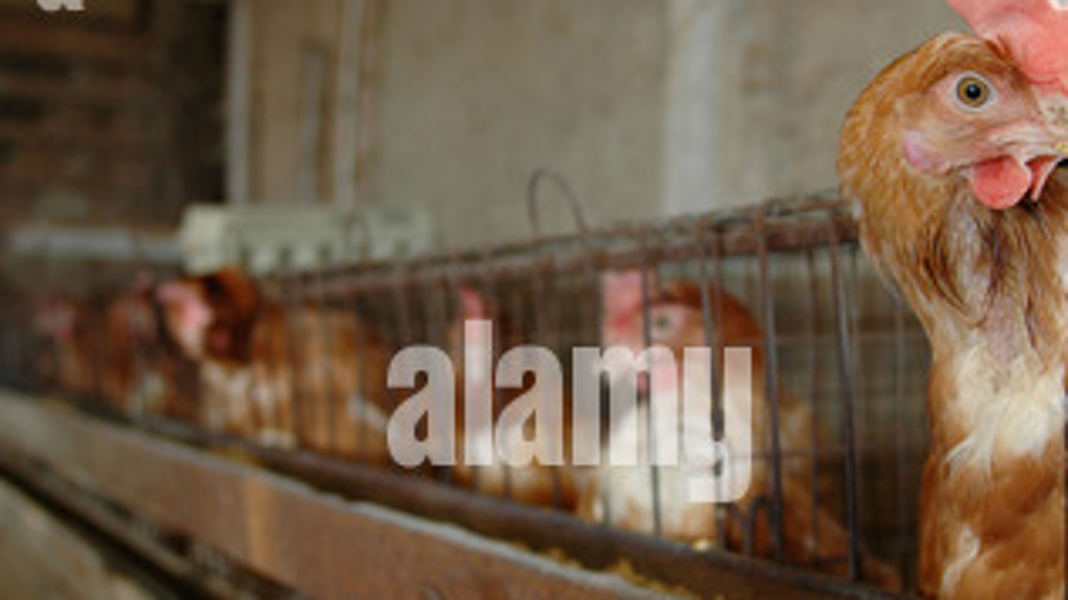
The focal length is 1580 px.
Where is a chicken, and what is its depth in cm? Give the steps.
Pixel: (695, 433)
Edges: (604, 278), (881, 584)
Size in pixels = √((881 − 604)² + (584 − 278)²) = 413 px
Real size ≈ 26.0 cm
Depth = focal length × real size / size in pixels = 1580 × 26.0 / 413 = 99.5 cm
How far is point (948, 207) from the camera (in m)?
0.62
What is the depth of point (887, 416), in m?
1.33
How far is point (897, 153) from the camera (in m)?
0.63
